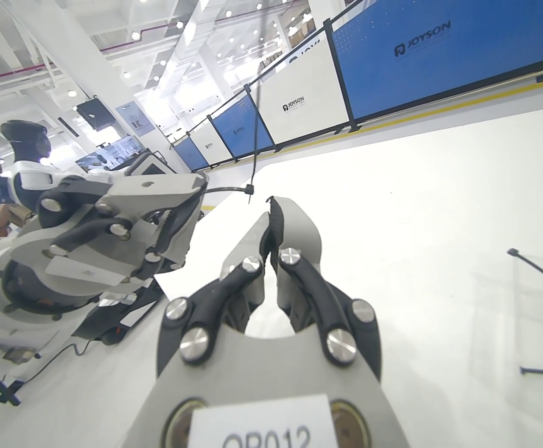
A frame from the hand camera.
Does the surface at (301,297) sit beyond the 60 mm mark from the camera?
yes
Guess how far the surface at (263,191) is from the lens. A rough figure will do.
about 559 mm
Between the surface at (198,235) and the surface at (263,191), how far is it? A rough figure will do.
about 225 mm
